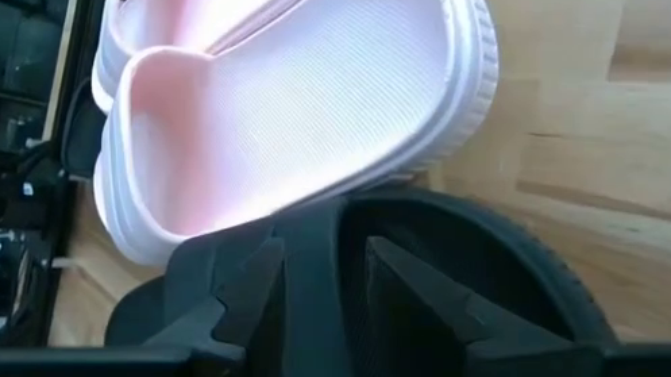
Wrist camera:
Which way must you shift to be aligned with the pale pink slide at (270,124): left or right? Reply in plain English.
The side of the gripper that the pale pink slide at (270,124) is on is the left.
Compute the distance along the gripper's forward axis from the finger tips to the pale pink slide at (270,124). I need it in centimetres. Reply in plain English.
Looking down the gripper's axis, the fingertips are behind the pale pink slide at (270,124) by 7.8 centimetres.
